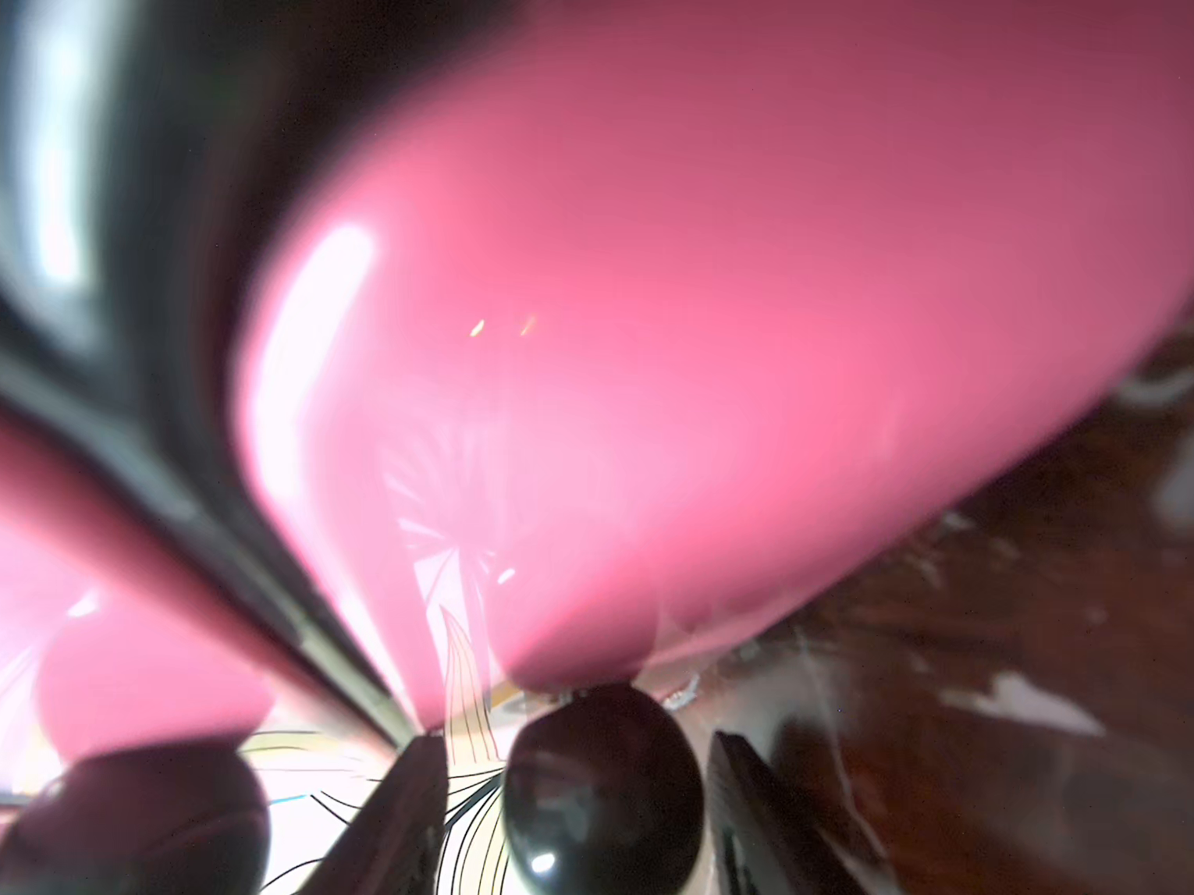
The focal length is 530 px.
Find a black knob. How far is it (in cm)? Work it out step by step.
Location: (611, 804)
Edges: (515, 864), (696, 760)
Size in pixels = √((696 - 515)² + (864 - 760)²) = 209 px
Actual size ≈ 2.9 cm
Distance = focal length · actual size / size in pixels = 530 · 2.9 / 209 = 7.4 cm
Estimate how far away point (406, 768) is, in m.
0.083
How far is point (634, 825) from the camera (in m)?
0.072
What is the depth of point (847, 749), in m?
0.073
